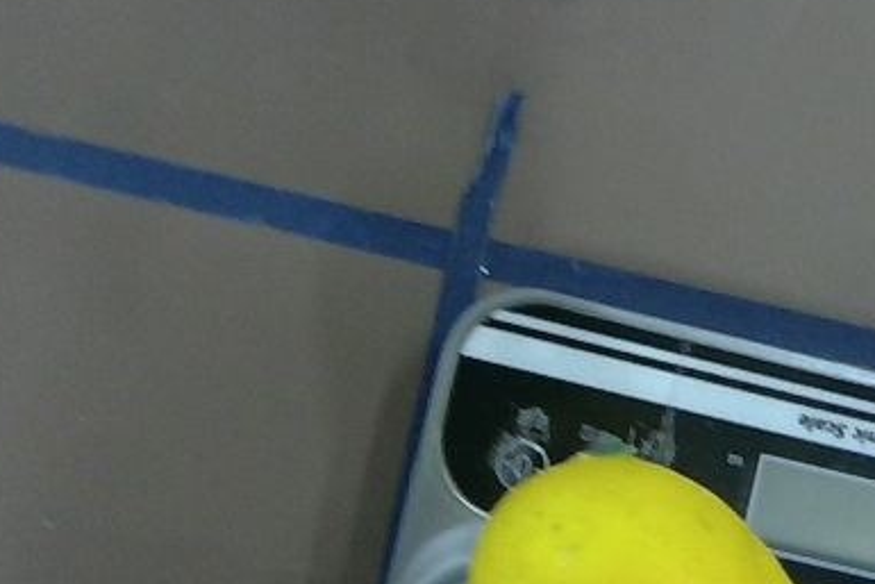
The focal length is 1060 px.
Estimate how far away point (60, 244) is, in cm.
24.6
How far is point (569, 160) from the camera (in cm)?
25.3
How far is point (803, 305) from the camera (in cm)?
25.6
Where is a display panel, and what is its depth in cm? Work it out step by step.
Pixel: (857, 523)
Edge pixels: (850, 570), (871, 480)
Size in pixels = sqrt((871 - 850)**2 + (570 - 480)**2) = 92 px
Actual size ~ 2.0 cm
Distance = focal length * actual size / size in pixels = 1060 * 2.0 / 92 = 23.0 cm
